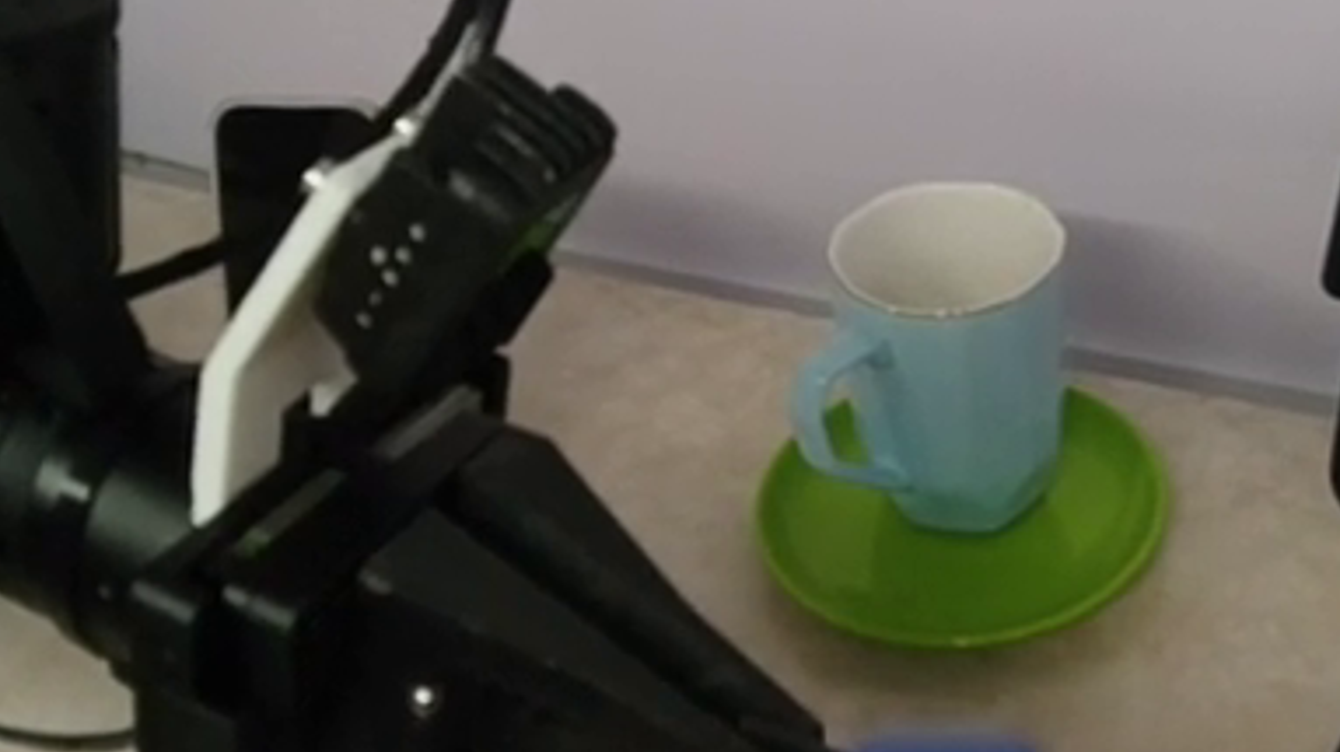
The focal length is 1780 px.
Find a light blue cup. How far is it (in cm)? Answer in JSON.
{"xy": [942, 355], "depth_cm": 58.7}
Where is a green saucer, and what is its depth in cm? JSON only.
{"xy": [879, 578], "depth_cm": 63.1}
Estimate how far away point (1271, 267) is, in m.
0.71
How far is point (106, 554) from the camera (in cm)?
29.7
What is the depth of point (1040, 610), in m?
0.61
